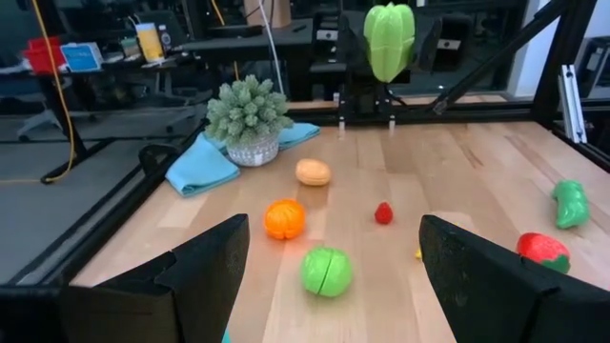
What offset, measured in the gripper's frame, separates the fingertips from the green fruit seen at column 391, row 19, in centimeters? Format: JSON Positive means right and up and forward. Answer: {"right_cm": 7.0, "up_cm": 9.6, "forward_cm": 23.6}
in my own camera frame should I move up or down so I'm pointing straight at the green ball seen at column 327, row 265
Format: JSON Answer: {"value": "down"}
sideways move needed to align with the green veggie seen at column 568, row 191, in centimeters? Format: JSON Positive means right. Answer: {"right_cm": 31.4}
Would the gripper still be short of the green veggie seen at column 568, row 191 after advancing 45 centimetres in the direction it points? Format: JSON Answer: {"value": false}
